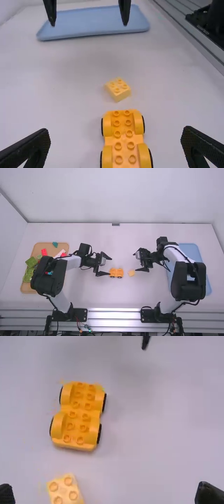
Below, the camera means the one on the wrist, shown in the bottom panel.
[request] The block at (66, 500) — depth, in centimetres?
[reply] Close to 19.2 cm.
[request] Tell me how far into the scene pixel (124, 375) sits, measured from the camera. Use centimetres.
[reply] Somewhere near 31.0 cm.
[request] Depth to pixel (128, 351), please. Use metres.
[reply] Roughly 0.338 m.
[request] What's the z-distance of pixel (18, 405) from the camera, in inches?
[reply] Depth: 10.1 in.
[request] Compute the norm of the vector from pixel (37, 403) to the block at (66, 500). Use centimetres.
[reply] It comes to 14.0 cm.
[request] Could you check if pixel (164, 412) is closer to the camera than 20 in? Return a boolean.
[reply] true
